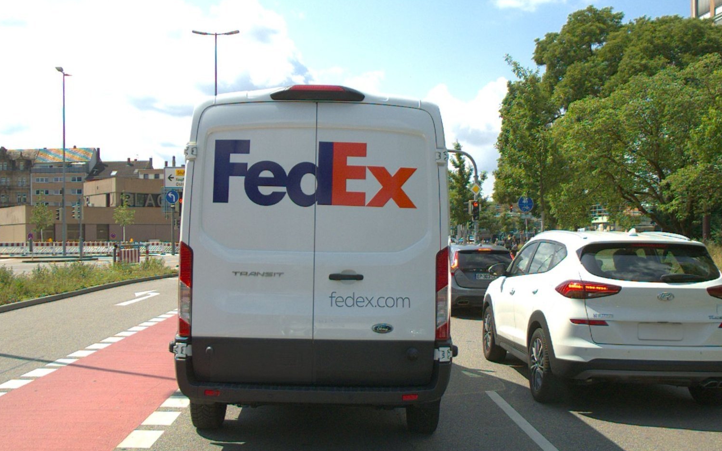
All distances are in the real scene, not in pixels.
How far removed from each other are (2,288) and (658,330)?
46.5 ft

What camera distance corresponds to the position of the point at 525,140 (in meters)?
21.2

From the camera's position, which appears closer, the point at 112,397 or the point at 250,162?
the point at 250,162

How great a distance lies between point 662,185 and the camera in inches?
1380

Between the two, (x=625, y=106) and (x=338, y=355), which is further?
(x=625, y=106)

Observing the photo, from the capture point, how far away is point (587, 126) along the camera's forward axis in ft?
105

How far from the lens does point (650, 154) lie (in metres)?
34.4

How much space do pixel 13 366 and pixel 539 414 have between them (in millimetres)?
6088

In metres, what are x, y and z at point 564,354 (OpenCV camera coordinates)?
(1.86, 1.12, 7.11)

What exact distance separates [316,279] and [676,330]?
11.6 feet

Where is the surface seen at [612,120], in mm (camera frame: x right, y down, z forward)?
(11157, -4437, 34785)

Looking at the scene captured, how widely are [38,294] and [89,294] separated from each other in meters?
2.22

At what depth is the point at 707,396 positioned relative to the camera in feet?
25.1

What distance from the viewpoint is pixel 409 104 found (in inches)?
215

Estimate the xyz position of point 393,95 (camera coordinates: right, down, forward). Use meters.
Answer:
(0.23, -0.87, 5.47)

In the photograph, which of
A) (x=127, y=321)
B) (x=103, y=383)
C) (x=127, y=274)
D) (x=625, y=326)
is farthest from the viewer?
(x=127, y=274)

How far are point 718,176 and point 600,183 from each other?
7924 millimetres

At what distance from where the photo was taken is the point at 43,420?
6327mm

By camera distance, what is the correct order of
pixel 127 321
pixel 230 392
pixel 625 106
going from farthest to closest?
pixel 625 106, pixel 127 321, pixel 230 392

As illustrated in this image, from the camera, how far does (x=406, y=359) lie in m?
5.17

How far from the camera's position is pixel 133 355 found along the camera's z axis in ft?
32.6

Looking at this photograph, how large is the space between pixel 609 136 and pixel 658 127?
2900 mm

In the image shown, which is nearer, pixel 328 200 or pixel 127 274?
pixel 328 200
